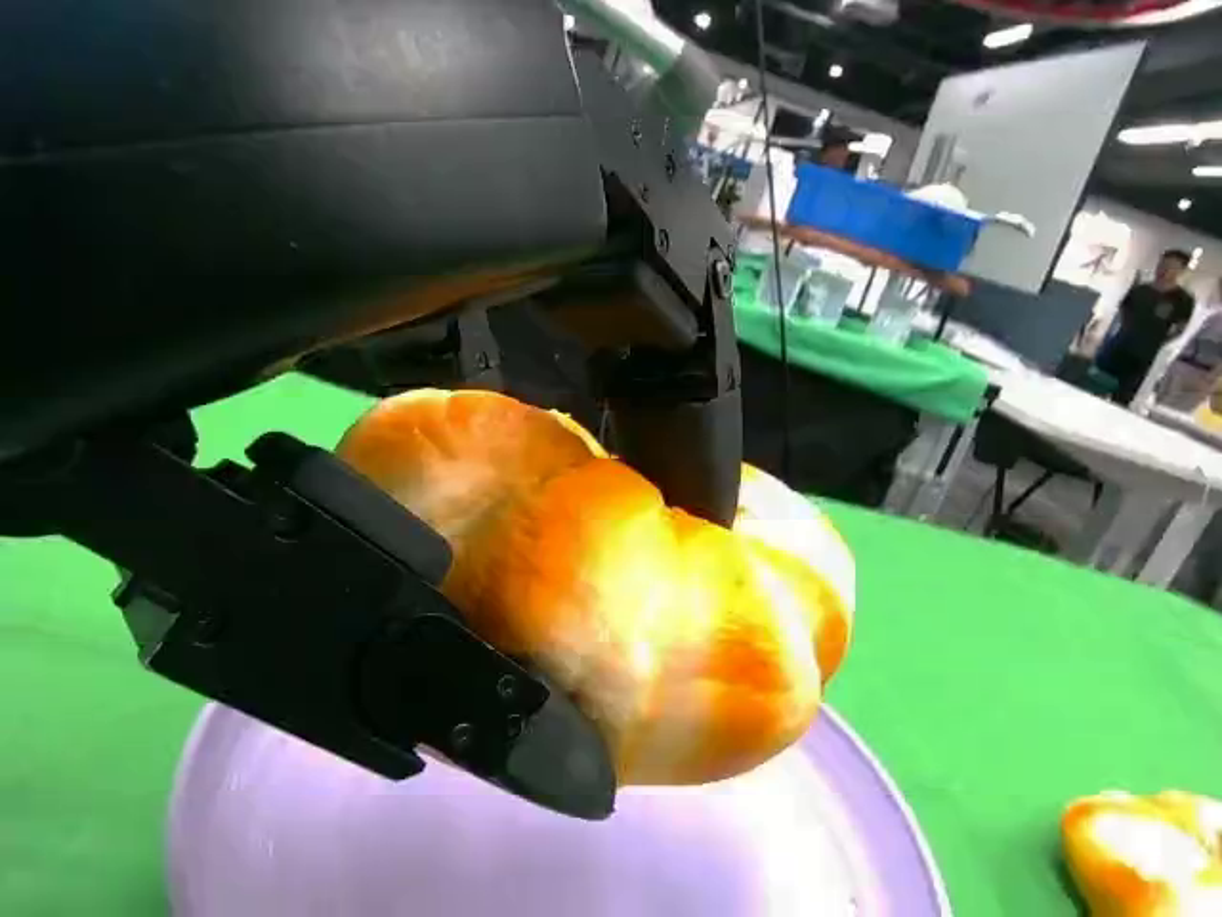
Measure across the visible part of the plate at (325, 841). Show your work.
Real size: about 19.2 cm
Opposite edges: (168, 811), (905, 811)
Size in the image = 905 - 168 = 737 px
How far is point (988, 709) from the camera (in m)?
0.339
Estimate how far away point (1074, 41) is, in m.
5.177
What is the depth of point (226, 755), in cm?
17.9
